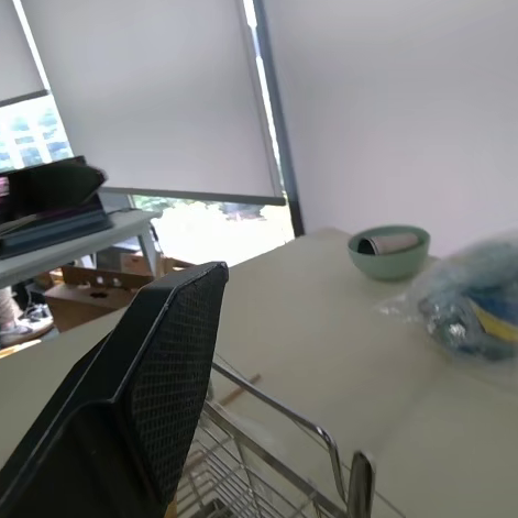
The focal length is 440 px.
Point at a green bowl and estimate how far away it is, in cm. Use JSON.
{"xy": [365, 262], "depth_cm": 66.9}
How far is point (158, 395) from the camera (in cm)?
6.7
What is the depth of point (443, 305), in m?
0.490
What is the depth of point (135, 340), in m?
0.066
